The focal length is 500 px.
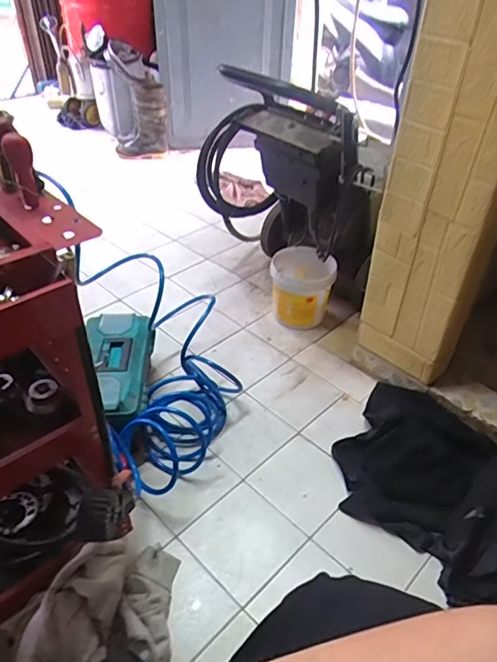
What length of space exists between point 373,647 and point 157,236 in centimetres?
199.3

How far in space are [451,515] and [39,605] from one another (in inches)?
32.85

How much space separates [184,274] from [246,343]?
44.5 centimetres

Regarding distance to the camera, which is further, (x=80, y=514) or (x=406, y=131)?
(x=406, y=131)

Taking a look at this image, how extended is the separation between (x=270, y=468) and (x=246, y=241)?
3.521 feet

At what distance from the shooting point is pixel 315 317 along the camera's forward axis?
164.6 cm

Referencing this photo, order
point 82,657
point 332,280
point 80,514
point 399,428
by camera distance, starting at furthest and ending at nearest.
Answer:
point 332,280, point 399,428, point 82,657, point 80,514

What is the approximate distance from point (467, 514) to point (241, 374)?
725 millimetres

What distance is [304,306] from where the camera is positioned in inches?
64.10

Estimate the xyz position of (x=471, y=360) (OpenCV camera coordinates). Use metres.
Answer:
(0.690, 0.093, 1.532)

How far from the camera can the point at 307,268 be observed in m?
1.596

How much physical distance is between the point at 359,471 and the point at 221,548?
0.371 meters

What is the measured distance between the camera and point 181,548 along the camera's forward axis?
3.453 ft

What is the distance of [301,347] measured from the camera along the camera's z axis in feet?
5.211

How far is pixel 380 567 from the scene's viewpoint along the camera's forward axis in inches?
41.05

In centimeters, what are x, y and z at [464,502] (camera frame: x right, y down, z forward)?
(47.4, 37.8, 109.1)

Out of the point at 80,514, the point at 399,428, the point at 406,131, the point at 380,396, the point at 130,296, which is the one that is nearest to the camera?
the point at 80,514

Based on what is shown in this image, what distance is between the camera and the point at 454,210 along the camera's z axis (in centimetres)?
112.4

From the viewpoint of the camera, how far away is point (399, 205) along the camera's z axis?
4.003ft

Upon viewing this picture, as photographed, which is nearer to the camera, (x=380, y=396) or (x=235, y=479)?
(x=235, y=479)

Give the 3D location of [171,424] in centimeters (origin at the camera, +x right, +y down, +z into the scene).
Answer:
(-19.4, 23.7, 125.6)

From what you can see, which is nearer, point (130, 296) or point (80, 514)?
point (80, 514)

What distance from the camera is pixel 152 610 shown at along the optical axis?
35.23 inches
